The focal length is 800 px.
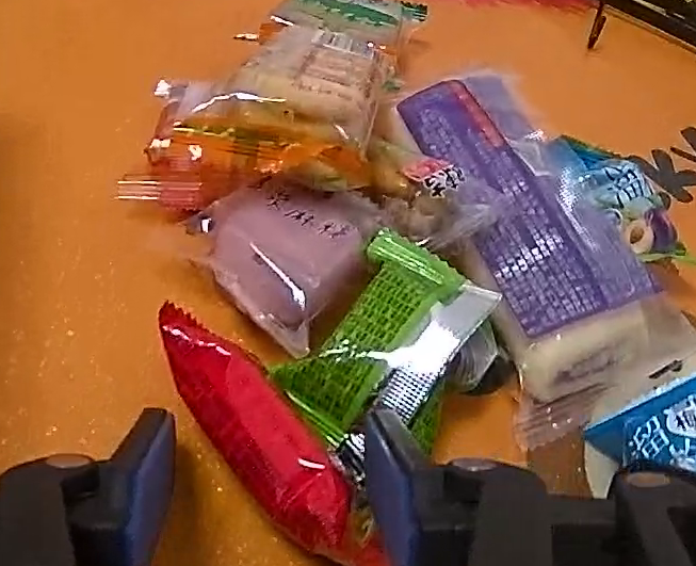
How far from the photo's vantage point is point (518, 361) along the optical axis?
8.09 inches

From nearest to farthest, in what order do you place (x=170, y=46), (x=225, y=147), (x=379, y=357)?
(x=379, y=357), (x=225, y=147), (x=170, y=46)

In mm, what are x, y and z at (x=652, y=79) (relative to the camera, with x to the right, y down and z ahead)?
(169, -109, 404)

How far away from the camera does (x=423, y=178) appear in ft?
0.72

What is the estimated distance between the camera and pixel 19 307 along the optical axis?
0.610 ft

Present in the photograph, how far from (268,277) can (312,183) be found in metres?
0.03

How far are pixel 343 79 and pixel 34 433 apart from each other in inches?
4.97

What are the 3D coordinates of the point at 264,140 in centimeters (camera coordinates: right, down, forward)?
(-2.1, -3.6, 19.7)

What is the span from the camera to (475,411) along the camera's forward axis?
0.20 meters

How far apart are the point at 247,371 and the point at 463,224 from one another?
0.08 m

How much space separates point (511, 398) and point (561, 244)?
44 millimetres

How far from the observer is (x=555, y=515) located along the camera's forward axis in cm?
9.8

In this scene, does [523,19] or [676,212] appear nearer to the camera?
[676,212]

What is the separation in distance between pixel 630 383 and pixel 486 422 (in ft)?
0.14

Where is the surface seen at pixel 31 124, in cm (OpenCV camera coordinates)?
(-10.3, -5.1, 24.1)

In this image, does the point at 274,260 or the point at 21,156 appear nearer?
the point at 274,260

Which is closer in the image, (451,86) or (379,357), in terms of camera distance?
(379,357)

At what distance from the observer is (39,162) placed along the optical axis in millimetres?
228

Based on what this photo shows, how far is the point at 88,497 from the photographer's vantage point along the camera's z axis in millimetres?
101

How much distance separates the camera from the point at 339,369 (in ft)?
0.56

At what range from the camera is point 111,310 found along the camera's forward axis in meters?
0.19

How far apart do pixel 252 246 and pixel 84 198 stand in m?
0.06

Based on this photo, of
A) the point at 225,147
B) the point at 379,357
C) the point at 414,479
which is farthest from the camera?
the point at 225,147
